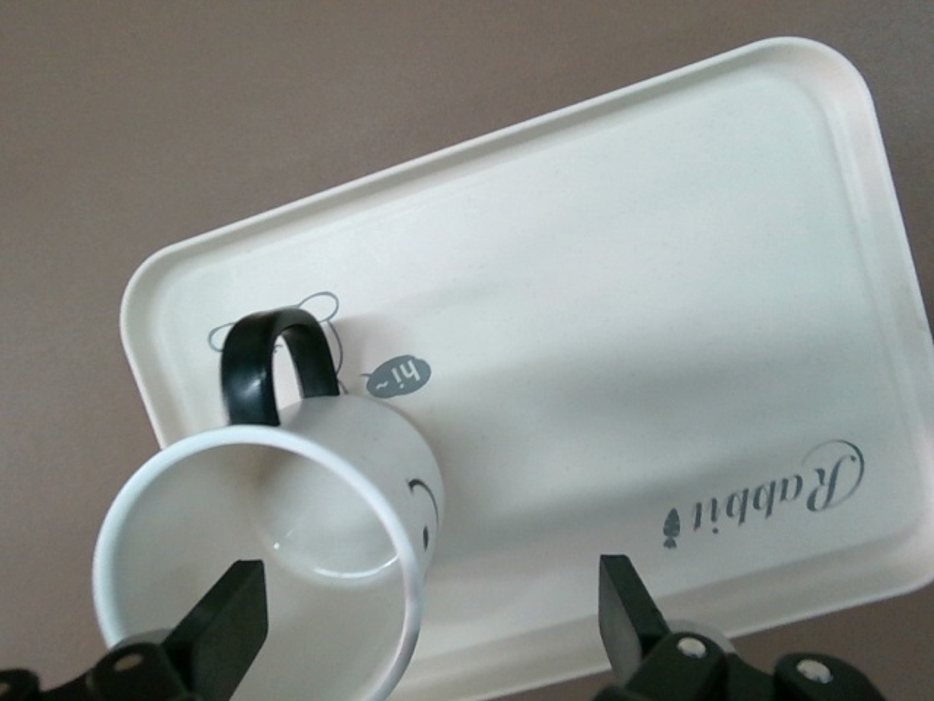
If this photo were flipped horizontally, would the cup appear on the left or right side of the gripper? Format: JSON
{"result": "right"}
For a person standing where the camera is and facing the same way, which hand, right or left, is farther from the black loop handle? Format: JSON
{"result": "right"}
